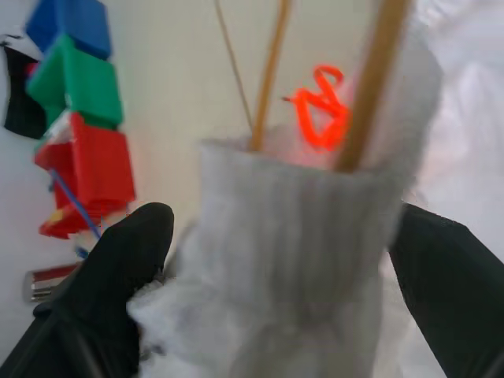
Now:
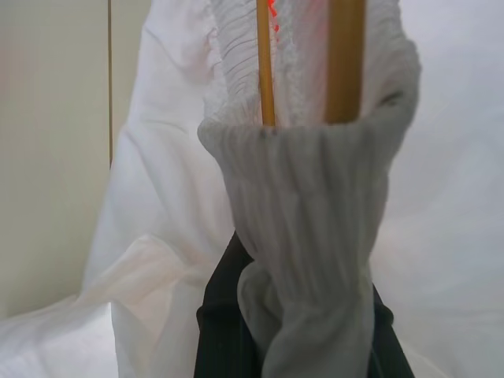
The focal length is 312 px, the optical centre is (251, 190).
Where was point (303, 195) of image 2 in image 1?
moved
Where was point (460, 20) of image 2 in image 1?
out of view
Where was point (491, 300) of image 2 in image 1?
out of view
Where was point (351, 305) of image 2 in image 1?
on the gripper
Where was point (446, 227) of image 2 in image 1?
out of view
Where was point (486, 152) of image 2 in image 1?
out of view
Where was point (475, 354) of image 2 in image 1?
out of view
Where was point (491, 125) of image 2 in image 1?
out of view
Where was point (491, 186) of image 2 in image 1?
out of view
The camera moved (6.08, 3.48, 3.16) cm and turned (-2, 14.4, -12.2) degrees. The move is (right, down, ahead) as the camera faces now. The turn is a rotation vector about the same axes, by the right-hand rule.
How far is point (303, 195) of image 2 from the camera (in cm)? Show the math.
Match in image 1: it moved, so can't triangulate
Estimated depth ≈ 8.8 cm
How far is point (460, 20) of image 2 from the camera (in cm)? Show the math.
Match in image 1: out of view, so can't triangulate
Estimated depth ≈ 13.6 cm
